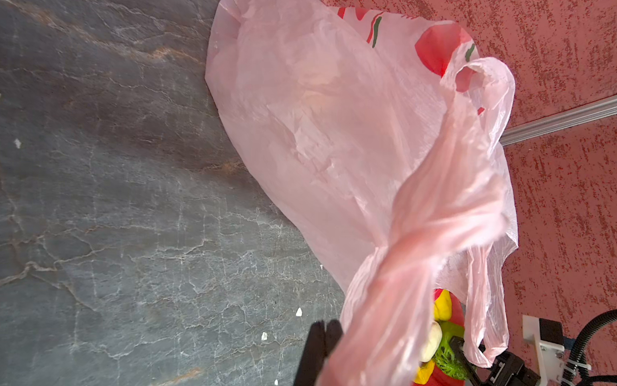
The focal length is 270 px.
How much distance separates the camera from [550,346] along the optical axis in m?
0.34

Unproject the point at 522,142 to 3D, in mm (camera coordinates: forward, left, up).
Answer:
(771, -648, 143)

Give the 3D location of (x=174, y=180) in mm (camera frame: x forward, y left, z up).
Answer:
(245, 116, 11)

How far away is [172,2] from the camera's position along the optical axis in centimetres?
27.3

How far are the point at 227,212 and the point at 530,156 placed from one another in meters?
0.88

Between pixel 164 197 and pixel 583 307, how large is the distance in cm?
87.4

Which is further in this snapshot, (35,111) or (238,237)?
(238,237)

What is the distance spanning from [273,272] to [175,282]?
9.8cm

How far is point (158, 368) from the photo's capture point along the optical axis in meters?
0.21

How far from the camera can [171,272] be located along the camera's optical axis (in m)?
0.23

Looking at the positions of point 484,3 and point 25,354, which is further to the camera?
point 484,3

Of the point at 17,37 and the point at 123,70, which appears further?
the point at 123,70

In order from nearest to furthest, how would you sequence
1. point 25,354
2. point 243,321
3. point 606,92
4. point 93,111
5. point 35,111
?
point 25,354
point 35,111
point 93,111
point 243,321
point 606,92

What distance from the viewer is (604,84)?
1.948 ft

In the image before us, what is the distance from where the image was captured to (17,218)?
17.8cm

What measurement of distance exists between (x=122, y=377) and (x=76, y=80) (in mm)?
202

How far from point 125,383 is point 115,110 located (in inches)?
7.39

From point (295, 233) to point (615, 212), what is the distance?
31.07 inches

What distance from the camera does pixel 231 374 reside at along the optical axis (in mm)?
250

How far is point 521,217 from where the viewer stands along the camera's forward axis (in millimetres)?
726

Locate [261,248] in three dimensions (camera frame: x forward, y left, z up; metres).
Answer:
(0.293, 0.049, -0.054)

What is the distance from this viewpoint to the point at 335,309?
353 millimetres

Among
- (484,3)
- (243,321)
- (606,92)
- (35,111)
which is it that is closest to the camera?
(35,111)
